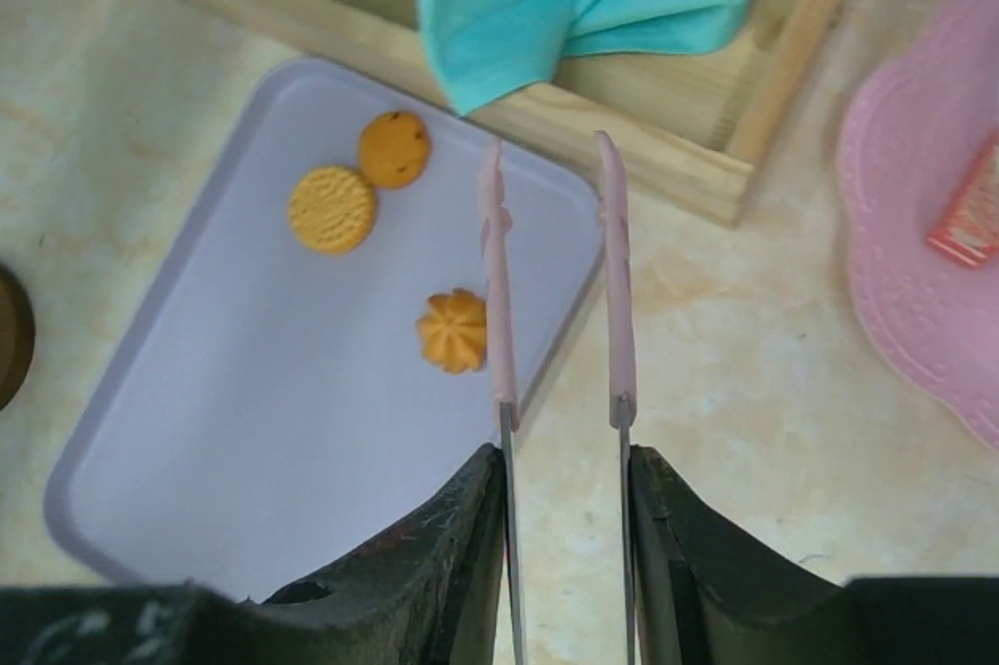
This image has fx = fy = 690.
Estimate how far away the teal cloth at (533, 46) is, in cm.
34.8
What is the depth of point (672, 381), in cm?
34.8
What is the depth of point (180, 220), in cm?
39.8
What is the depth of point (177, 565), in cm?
37.5
